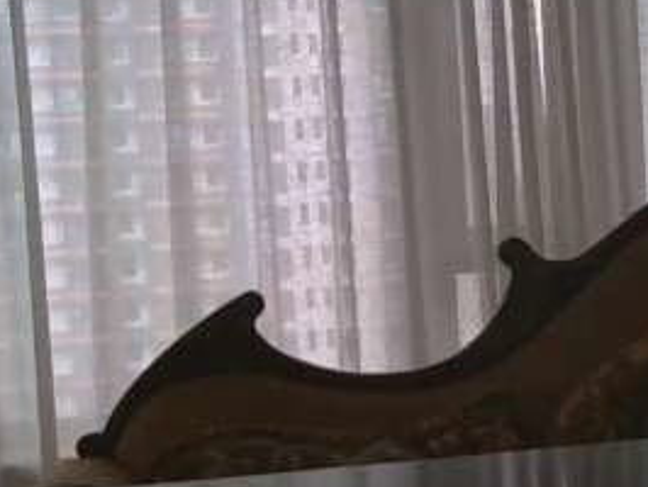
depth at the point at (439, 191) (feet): 8.3
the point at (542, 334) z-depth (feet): 6.4
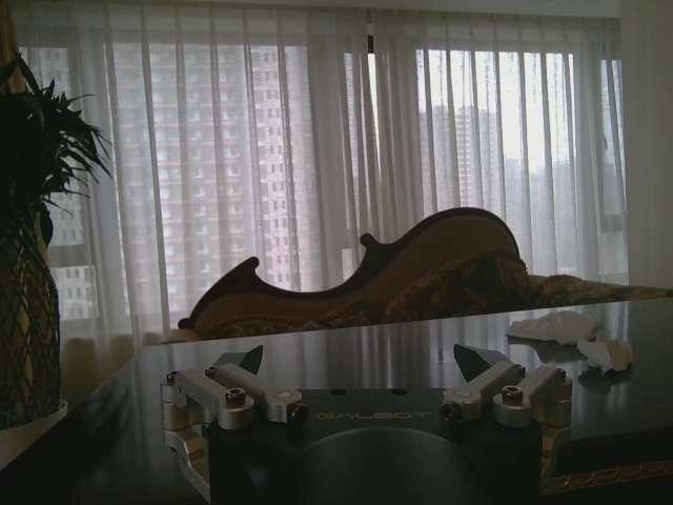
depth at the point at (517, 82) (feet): 9.1
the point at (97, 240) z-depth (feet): 7.7
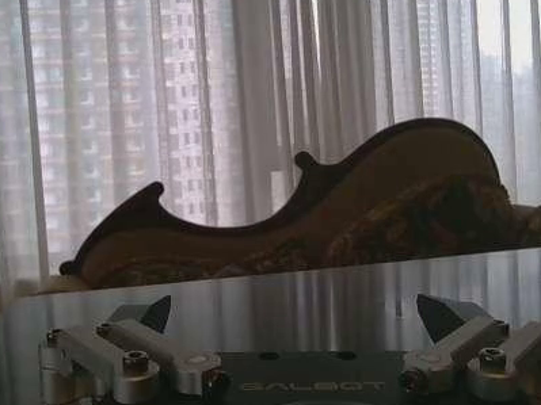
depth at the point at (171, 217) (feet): 6.3
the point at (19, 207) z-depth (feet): 7.7
